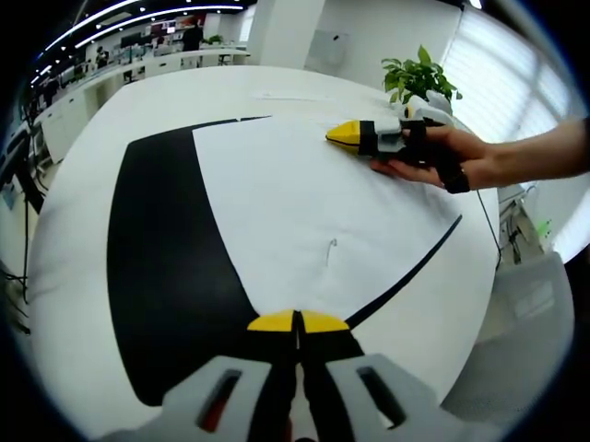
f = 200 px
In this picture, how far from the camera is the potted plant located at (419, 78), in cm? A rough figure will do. 53 centimeters
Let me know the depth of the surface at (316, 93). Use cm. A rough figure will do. 50 centimeters
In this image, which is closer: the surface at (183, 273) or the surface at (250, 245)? the surface at (183, 273)
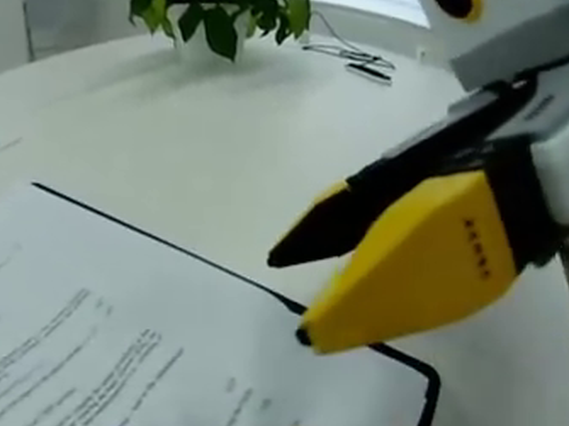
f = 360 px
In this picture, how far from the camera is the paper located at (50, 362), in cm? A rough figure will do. 12 centimeters
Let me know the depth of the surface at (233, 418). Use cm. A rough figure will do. 11 centimeters
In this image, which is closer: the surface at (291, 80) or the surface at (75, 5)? the surface at (291, 80)
